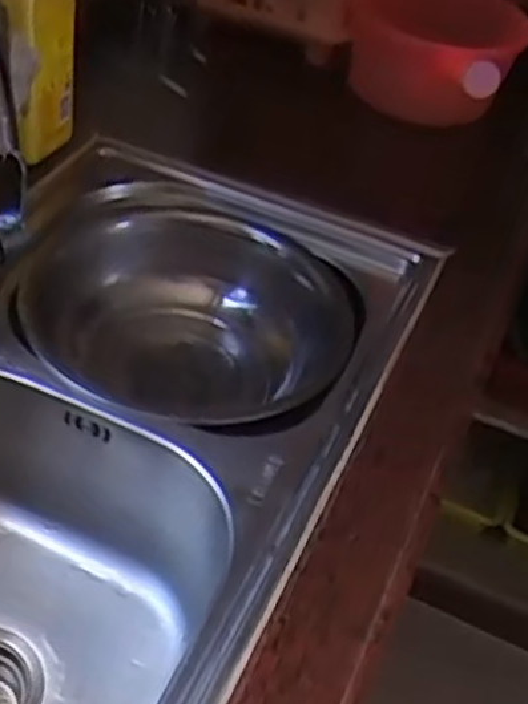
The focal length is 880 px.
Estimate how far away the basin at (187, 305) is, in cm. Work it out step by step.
Edge pixels: (22, 259), (344, 367)
True size ≈ 35.4 cm
Size in pixels = √((344 − 22)² + (367 − 259)²) = 340 px
Depth = focal length × true size / size in pixels = 880 × 35.4 / 340 = 91.6 cm
